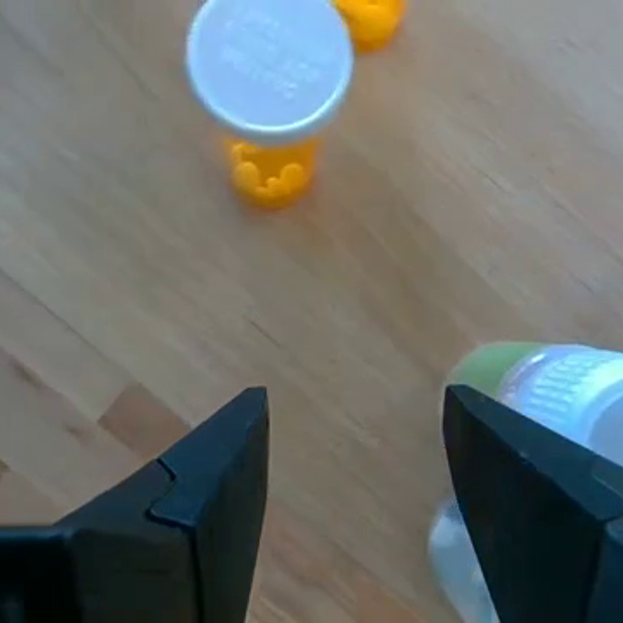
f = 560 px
From the current fingertip position, the white cap at pixel x=269, y=45 is reached by moving 1.7 cm left, 6.4 cm up and 0.2 cm forward.
